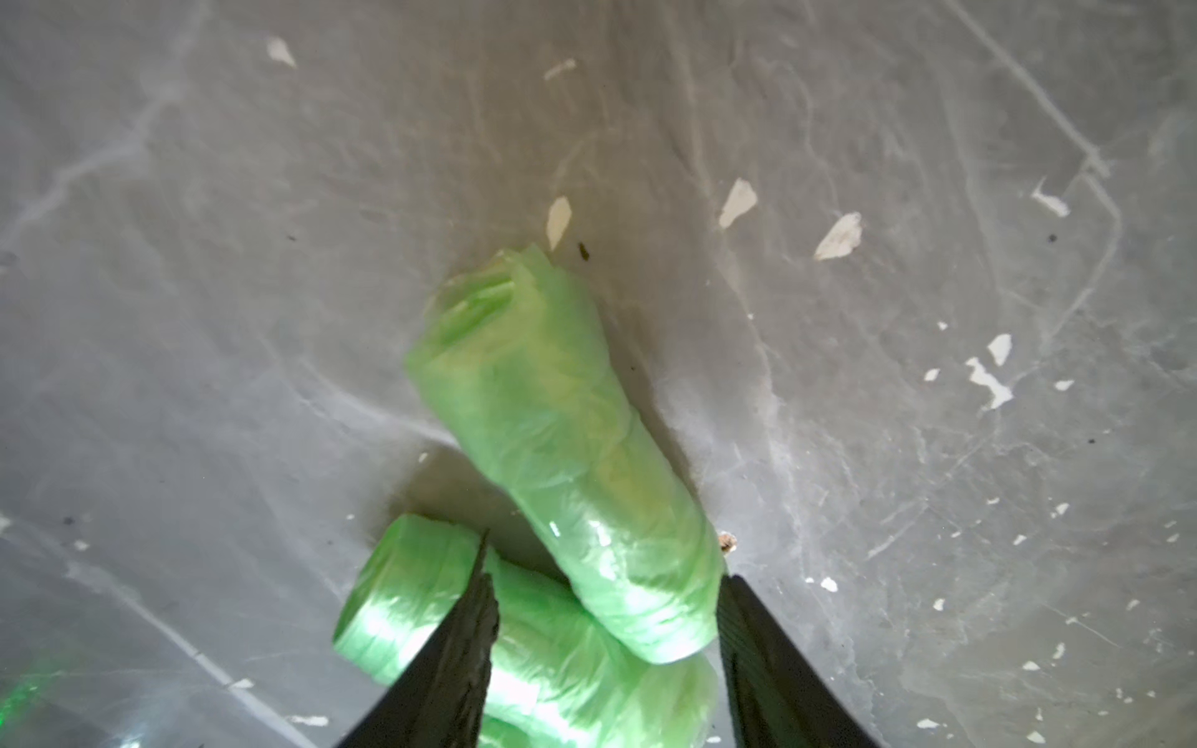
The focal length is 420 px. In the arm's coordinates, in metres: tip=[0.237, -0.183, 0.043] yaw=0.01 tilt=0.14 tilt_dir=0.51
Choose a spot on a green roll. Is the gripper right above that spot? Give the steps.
Green roll: at (509, 362)
Where the gripper would land: (600, 579)
Error right in the picture: about -0.016 m
Error up in the picture: about 0.053 m
Picture right, in the arm's axes = (cos(yaw), sin(yaw)) = (cos(0.01), sin(0.01)) = (1.000, 0.010)
Picture up, in the arm's axes = (-sin(yaw), cos(yaw)) = (-0.010, 1.000)
Move = error right * picture right + error up * picture up = -0.016 * (1.000, 0.010) + 0.053 * (-0.010, 1.000) = (-0.017, 0.053) m
New position = tip + move = (0.237, -0.183) + (-0.017, 0.053) = (0.220, -0.130) m
Distance to move = sqrt((-0.017)^2 + 0.053^2) = 0.056 m
Lined up (within 0.02 m)? 0.056 >= 0.02, so no
